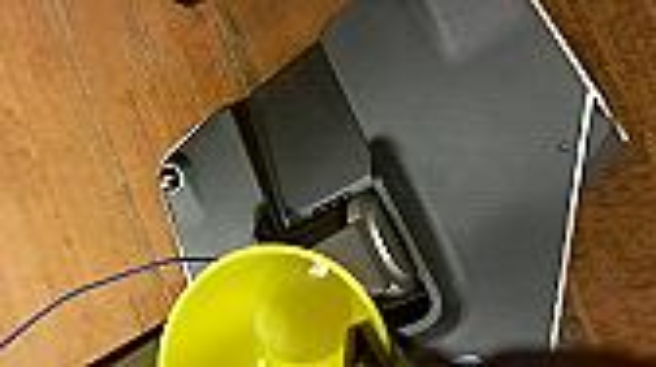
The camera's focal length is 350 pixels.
Query: What is the distance between the camera and pixel <451, 87>? In centimeters, please. Number only.
Result: 40.0
Query: depth of pixel <583, 87>
In centimeters, please. Number only.
Result: 33.9
Query: Between pixel <642, 326> and pixel <44, 154>, which is nearer the lens?
Result: pixel <642, 326>
Query: In this picture, how far from the camera is pixel <56, 275>? In centimeters, please. Number only.
Result: 147.7
